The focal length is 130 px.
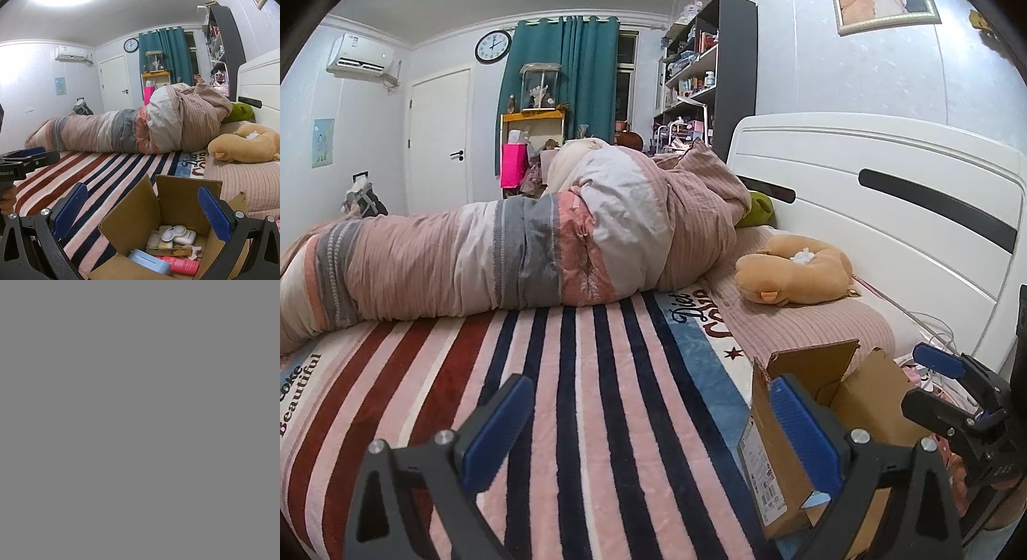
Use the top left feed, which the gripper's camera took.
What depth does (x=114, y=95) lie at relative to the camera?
11.188 feet

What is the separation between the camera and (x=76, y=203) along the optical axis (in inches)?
3.37

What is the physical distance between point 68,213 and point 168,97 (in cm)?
62.8

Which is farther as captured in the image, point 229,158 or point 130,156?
point 130,156

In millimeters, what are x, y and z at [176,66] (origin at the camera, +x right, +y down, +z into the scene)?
(777, -1624, 2502)

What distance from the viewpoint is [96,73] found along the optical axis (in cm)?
325.0

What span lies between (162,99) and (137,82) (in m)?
2.730

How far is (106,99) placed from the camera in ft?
11.622

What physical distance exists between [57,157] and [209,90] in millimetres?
709

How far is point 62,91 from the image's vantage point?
2.393 m

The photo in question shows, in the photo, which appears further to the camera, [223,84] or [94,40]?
[94,40]

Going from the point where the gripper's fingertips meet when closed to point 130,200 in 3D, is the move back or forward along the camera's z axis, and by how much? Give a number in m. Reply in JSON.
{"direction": "forward", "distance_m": 0.084}

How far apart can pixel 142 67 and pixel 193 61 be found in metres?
1.188

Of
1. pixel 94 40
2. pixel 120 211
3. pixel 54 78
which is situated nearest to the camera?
pixel 120 211

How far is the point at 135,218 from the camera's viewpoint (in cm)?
21.2

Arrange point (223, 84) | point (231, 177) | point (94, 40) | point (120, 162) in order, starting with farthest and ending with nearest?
point (94, 40)
point (223, 84)
point (120, 162)
point (231, 177)

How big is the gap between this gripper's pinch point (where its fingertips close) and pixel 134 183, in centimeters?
40.7

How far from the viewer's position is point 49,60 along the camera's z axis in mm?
1931

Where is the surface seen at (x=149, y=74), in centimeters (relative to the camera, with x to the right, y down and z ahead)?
(20.9, -143.0, 264.0)

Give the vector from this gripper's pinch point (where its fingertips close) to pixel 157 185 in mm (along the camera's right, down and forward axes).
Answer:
(34, 49, 129)

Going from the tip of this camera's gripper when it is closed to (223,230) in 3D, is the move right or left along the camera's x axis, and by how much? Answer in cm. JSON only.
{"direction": "right", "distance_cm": 5.1}

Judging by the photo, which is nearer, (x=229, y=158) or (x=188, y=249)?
(x=188, y=249)

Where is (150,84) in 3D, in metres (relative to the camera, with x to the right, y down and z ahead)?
(0.235, -1.185, 2.680)

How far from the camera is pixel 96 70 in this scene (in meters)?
3.266

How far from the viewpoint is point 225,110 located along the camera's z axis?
1.888ft

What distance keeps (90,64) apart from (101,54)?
0.428 meters

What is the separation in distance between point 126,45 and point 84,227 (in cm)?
365.4
